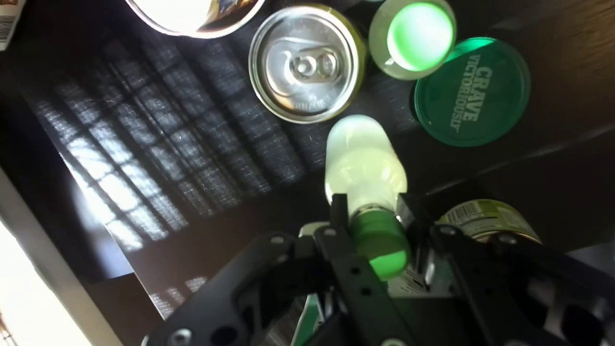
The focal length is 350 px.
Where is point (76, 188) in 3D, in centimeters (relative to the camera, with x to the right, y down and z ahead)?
(-53.6, 3.0, 81.0)

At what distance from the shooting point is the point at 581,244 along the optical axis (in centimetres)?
32.0

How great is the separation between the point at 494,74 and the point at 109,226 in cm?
43.9

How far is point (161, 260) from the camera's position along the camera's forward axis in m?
0.428

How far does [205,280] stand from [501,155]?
34.7 cm

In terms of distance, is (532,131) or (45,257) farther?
(45,257)

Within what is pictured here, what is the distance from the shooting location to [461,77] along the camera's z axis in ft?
0.938

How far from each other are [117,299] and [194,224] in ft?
2.322

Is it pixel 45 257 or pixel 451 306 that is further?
pixel 45 257

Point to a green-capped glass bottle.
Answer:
[365,164]

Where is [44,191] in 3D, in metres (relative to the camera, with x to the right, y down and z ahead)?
(-0.629, 0.038, 0.838)

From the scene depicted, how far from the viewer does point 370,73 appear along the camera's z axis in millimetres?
302

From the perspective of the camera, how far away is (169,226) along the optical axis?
0.407 meters

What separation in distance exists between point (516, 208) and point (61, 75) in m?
0.467

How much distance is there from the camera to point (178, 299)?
0.446 metres

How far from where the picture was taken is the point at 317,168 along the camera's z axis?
34.5cm

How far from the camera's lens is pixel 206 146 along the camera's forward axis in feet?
1.184

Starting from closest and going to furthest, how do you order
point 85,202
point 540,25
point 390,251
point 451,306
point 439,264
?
point 451,306 → point 439,264 → point 390,251 → point 540,25 → point 85,202
